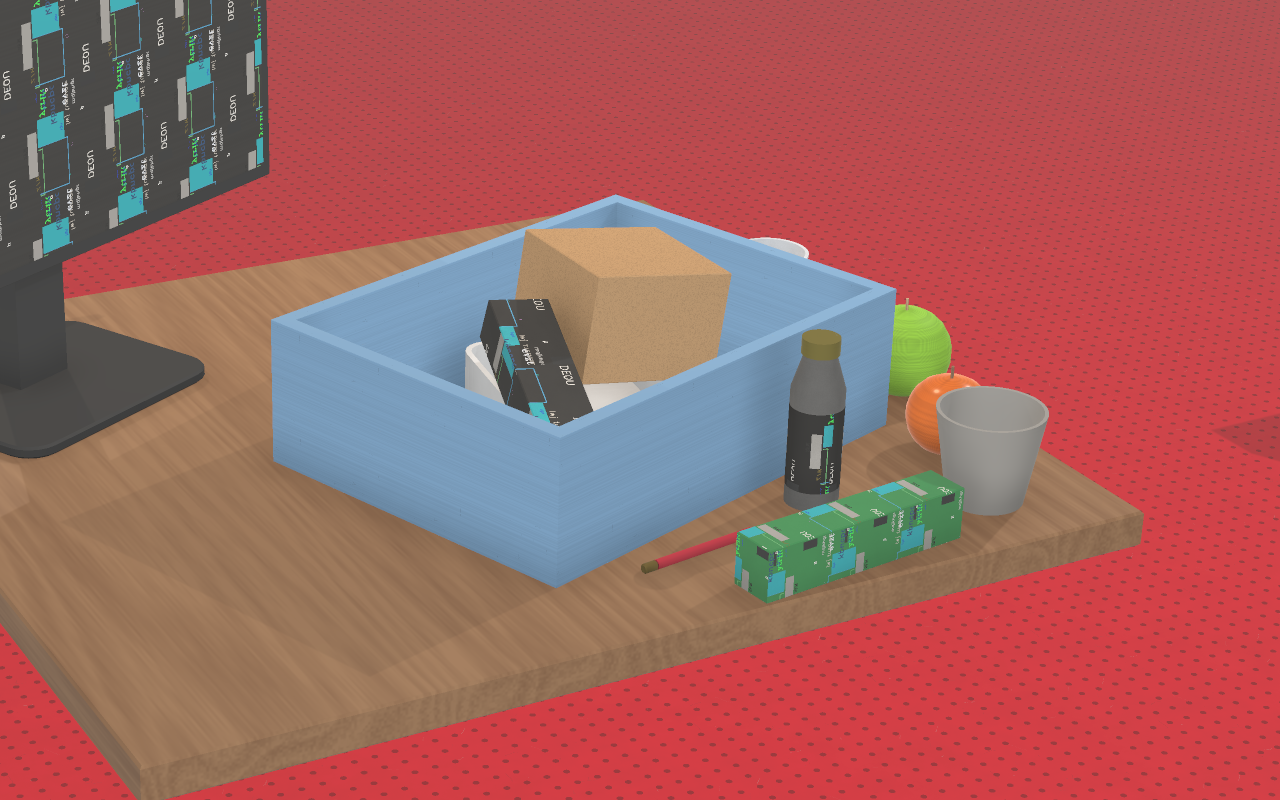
Estimate, in the real 3D scene, the distance from the box at [848, 536] to the bottle at [815, 423]. Give it in m.
=> 0.1 meters.
Camera distance of the box at [848, 536]?
[1] 2.1 meters
[2] 1.0 meters
[3] 4.6 meters
=> [1] 2.1 meters
Which one is more in the foreground, the point at [424, 261] or the bottle at [815, 423]?
[1] the point at [424, 261]
[2] the bottle at [815, 423]
=> [2] the bottle at [815, 423]
So how far away from us is the cup at [990, 445] in this picture?
[1] 2.2 meters
[2] 0.5 meters
[3] 0.8 meters
[4] 1.3 meters
=> [1] 2.2 meters
I want the one farther from the camera, the point at [433, 110] or the point at [48, 406].
[1] the point at [48, 406]
[2] the point at [433, 110]
=> [2] the point at [433, 110]
What distance separates the point at [70, 371] from the cup at [990, 445]?
[1] 0.2 meters
[2] 0.4 meters
[3] 0.1 meters
[4] 0.8 meters
=> [4] 0.8 meters
From the camera, how far is the point at [70, 371]?
[1] 2.4 meters
[2] 10.6 meters
[3] 5.0 meters
[4] 22.5 meters
=> [1] 2.4 meters
